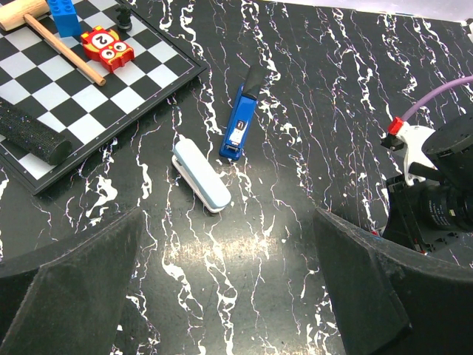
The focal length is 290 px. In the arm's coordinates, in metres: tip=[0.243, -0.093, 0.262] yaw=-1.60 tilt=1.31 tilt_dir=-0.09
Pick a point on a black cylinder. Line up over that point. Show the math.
Black cylinder: at (32, 133)
Spot straight below the gripper: (183, 271)
Gap right in the image ≈ -0.194 m
Gap up in the image ≈ 0.143 m
Image right, in the arm's axes = (cos(yaw), sin(yaw)) = (cos(-1.60), sin(-1.60)) = (-0.029, -1.000)
Image up, in the arm's axes = (-sin(yaw), cos(yaw)) = (1.000, -0.029)
Move = gap right · image right + gap up · image up = -0.194 · (-0.029, -1.000) + 0.143 · (1.000, -0.029) = (0.149, 0.190) m
Goal = tip + move = (0.243, -0.093) + (0.149, 0.190) = (0.392, 0.097) m
Distance to move = √(0.149² + 0.190²) = 0.241 m
Lined up before the move (within 0.02 m)? 0.241 ≥ 0.02, so no
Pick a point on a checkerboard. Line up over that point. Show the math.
Checkerboard: at (159, 71)
Spot straight below the gripper: (183, 271)
Gap right in the image ≈ -0.064 m
Gap up in the image ≈ 0.298 m
Image right, in the arm's axes = (cos(yaw), sin(yaw)) = (cos(-1.60), sin(-1.60)) = (-0.029, -1.000)
Image up, in the arm's axes = (-sin(yaw), cos(yaw)) = (1.000, -0.029)
Move = gap right · image right + gap up · image up = -0.064 · (-0.029, -1.000) + 0.298 · (1.000, -0.029) = (0.300, 0.055) m
Goal = tip + move = (0.243, -0.093) + (0.300, 0.055) = (0.543, -0.038) m
Distance to move = √(0.300² + 0.055²) = 0.305 m
Lined up before the move (within 0.02 m)? 0.305 ≥ 0.02, so no
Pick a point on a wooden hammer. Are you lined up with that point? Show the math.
Wooden hammer: at (62, 47)
Spot straight below the gripper: (183, 271)
Gap right in the image ≈ -0.202 m
Gap up in the image ≈ 0.299 m
Image right, in the arm's axes = (cos(yaw), sin(yaw)) = (cos(-1.60), sin(-1.60)) = (-0.029, -1.000)
Image up, in the arm's axes = (-sin(yaw), cos(yaw)) = (1.000, -0.029)
Move = gap right · image right + gap up · image up = -0.202 · (-0.029, -1.000) + 0.299 · (1.000, -0.029) = (0.305, 0.193) m
Goal = tip + move = (0.243, -0.093) + (0.305, 0.193) = (0.548, 0.100) m
Distance to move = √(0.305² + 0.193²) = 0.361 m
Lined up (within 0.02 m)? 0.361 ≥ 0.02, so no
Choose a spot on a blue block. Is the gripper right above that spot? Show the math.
Blue block: at (66, 15)
Spot straight below the gripper: (183, 271)
Gap right in the image ≈ -0.201 m
Gap up in the image ≈ 0.340 m
Image right, in the arm's axes = (cos(yaw), sin(yaw)) = (cos(-1.60), sin(-1.60)) = (-0.029, -1.000)
Image up, in the arm's axes = (-sin(yaw), cos(yaw)) = (1.000, -0.029)
Move = gap right · image right + gap up · image up = -0.201 · (-0.029, -1.000) + 0.340 · (1.000, -0.029) = (0.346, 0.191) m
Goal = tip + move = (0.243, -0.093) + (0.346, 0.191) = (0.589, 0.098) m
Distance to move = √(0.346² + 0.191²) = 0.395 m
Lined up (within 0.02 m)? 0.395 ≥ 0.02, so no
